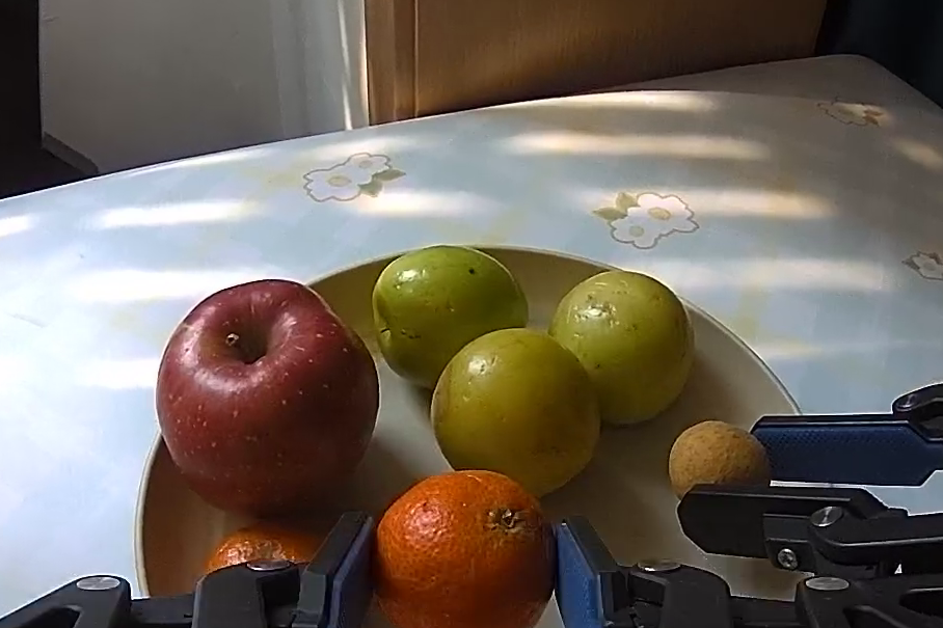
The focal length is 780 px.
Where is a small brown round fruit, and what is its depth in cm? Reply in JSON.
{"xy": [720, 461], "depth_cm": 19.5}
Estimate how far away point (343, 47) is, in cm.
57.8
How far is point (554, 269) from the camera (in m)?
0.272
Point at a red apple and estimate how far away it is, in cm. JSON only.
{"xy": [268, 393], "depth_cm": 18.5}
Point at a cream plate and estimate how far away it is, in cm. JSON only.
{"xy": [746, 373], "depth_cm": 24.1}
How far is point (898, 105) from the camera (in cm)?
44.3
